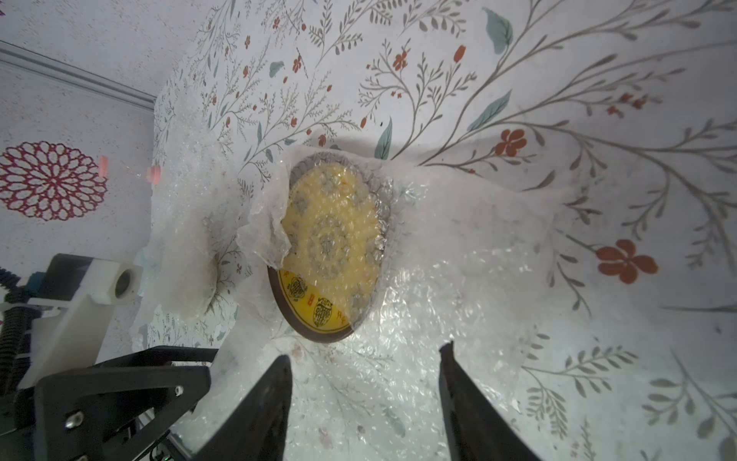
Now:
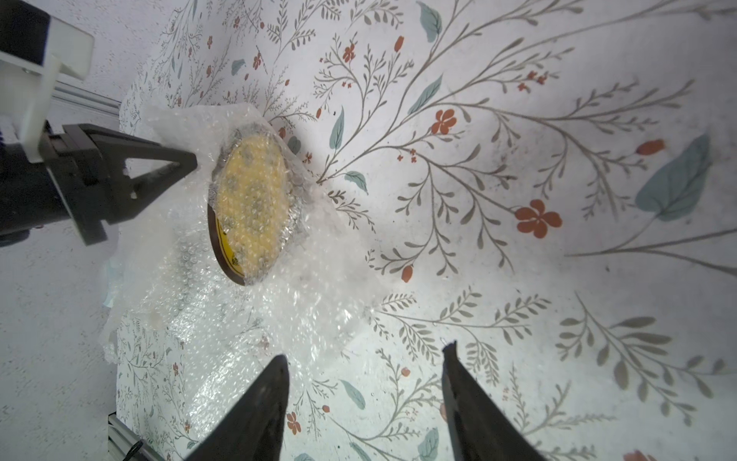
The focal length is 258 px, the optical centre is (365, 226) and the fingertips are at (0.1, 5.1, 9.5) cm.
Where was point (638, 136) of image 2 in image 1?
out of view
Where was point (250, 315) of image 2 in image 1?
[283, 323]
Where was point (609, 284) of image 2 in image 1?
[718, 348]
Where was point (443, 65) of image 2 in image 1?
[513, 80]
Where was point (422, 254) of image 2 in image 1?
[477, 283]
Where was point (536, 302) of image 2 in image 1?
[619, 354]
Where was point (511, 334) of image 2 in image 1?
[585, 385]
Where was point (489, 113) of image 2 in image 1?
[568, 137]
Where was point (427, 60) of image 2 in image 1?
[492, 74]
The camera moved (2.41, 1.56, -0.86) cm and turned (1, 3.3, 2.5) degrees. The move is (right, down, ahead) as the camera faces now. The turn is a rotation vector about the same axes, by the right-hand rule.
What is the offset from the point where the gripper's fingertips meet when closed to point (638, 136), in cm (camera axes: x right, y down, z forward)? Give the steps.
In image 1: out of view, so can't triangulate
Depth ≈ 11.2 cm
Right of the camera ≈ 11.9 cm
Down from the camera ≈ -3.6 cm
Offset = (right, down, depth) − fingertips = (11.9, -3.6, 11.2) − (0.1, 5.1, 9.5) = (11.8, -8.7, 1.7) cm
Between the fingers? no
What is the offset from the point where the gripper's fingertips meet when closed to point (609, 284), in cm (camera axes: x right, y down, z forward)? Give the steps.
In image 1: (718, 348)
Lens distortion: small
With the camera's turn undone = (718, 348) rotated by (-1, -3.3, -2.5) degrees = (685, 330)
Shift in x = 685 − 609 = 76 px
Pixels from centre = 685 − 365 = 320 px
Depth = (focal length × move right − pixels from centre × move ahead) / shift = (258 × 2.41 − 320 × (-0.86)) / 76 = (621.78 − (-275.2)) / 76 = 896.98 / 76 = 11.8 cm
Right of the camera ≈ 11.2 cm
Down from the camera ≈ 2.5 cm
Offset = (right, down, depth) − fingertips = (11.2, 2.5, 11.8) − (0.1, 5.1, 9.5) = (11.1, -2.6, 2.3) cm
Between the fingers? no
